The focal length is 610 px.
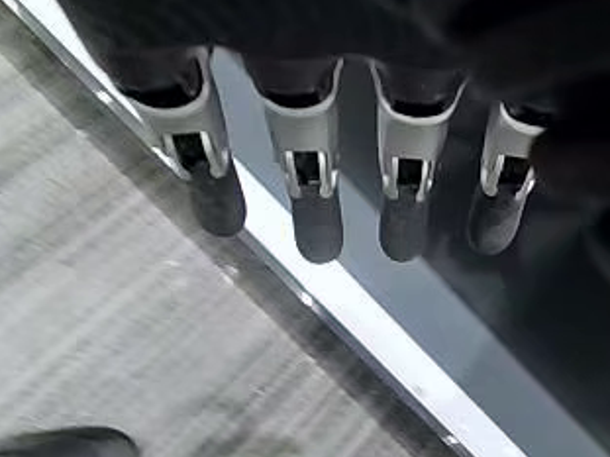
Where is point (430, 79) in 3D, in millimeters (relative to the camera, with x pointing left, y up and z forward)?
(-28, 32, 143)

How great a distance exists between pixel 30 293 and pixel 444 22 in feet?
1.823

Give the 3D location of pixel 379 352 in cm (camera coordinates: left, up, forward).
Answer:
(-5.7, -9.4, 46.5)

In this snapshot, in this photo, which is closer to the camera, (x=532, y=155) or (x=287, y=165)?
(x=532, y=155)

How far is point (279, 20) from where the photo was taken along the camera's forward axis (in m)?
0.083

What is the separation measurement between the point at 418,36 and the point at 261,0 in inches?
0.74

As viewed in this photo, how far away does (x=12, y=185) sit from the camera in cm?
59.2

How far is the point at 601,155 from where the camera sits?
0.060 metres

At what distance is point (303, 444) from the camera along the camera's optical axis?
0.547m

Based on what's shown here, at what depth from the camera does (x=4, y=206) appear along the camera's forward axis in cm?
58.5

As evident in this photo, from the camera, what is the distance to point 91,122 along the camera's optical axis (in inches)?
24.68

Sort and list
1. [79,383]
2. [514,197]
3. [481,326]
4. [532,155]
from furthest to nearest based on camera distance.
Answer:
[79,383]
[481,326]
[514,197]
[532,155]

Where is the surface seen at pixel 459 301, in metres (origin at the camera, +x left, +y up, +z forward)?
(-0.120, -0.055, 0.467)

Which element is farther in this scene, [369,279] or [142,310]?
[142,310]

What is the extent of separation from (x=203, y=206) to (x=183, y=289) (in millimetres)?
427

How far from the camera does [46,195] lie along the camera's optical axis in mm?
594

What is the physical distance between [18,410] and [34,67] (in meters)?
0.308

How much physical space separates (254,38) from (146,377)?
0.502 m

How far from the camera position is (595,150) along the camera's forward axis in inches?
2.41

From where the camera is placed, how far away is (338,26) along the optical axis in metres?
0.081

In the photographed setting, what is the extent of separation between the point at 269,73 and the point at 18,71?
0.551 metres

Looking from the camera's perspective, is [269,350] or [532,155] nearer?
[532,155]

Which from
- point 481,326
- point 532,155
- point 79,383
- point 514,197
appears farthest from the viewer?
point 79,383
